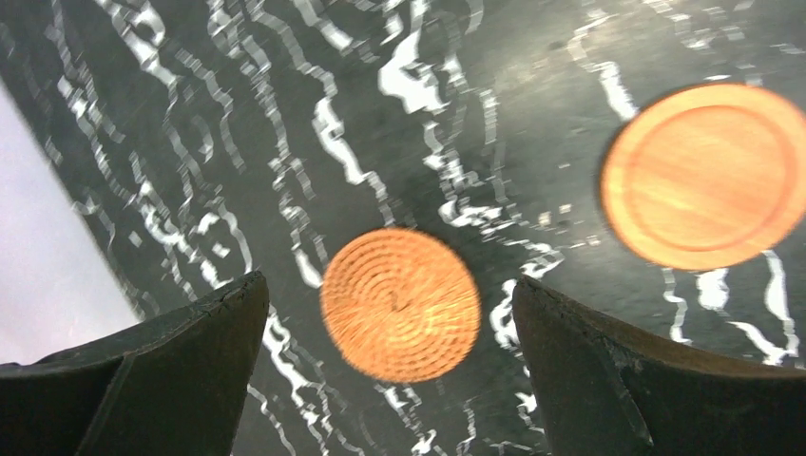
Toward the wicker coaster at x=401, y=311, does the ringed coaster at x=703, y=171 need to move up or down in the image? Format: JSON
Answer:
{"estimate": "down"}
Sideways direction to move the gripper toward the ringed coaster at x=703, y=171? Format: JSON
Answer:
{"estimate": "right"}
Which horizontal direction in the frame leads the wicker coaster at x=401, y=311 to the ringed coaster at x=703, y=171? Format: JSON
Answer:
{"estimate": "right"}
Would the fingertips undershoot the wicker coaster at x=401, y=311 if the gripper advanced 2 centimetres? Format: JSON
Answer:
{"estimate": true}
